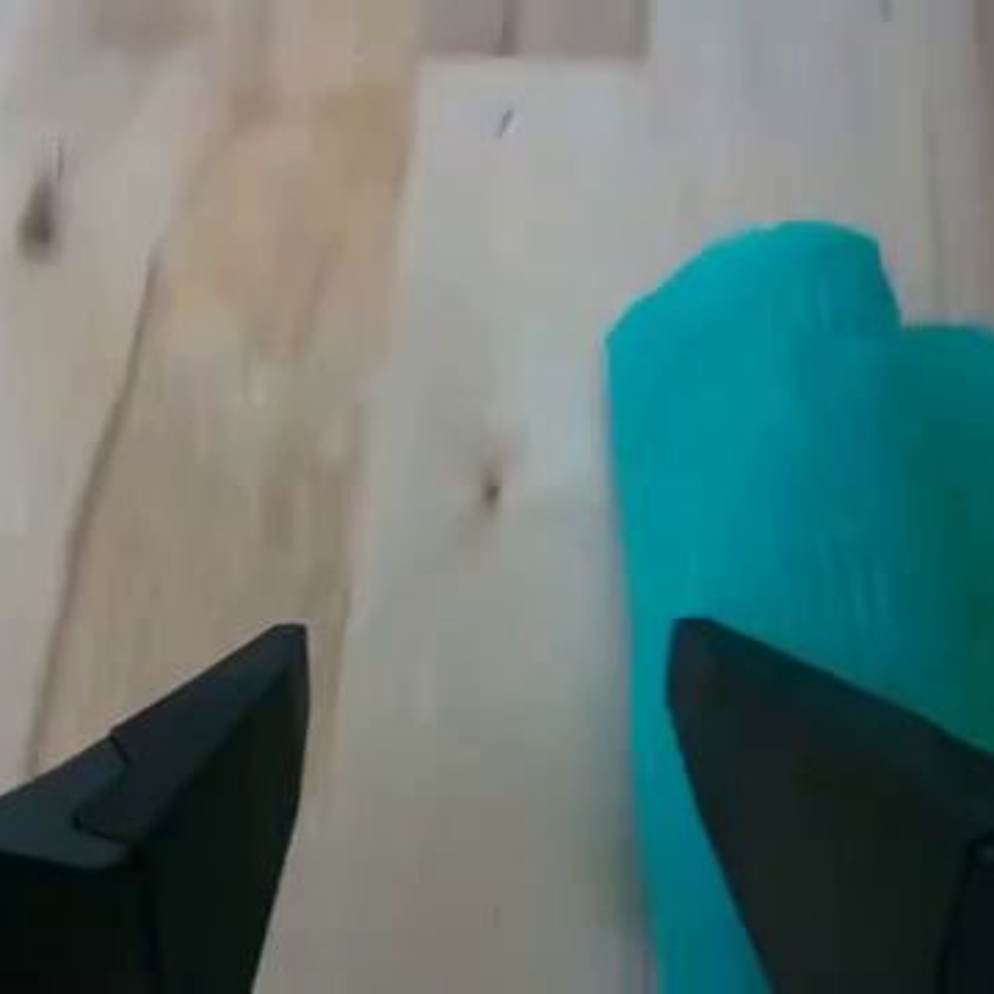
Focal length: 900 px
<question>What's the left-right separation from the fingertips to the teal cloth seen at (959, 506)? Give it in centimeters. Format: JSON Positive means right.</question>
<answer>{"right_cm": 7.3}</answer>
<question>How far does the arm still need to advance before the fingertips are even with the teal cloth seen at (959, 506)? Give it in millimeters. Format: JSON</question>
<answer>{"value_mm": 27}</answer>
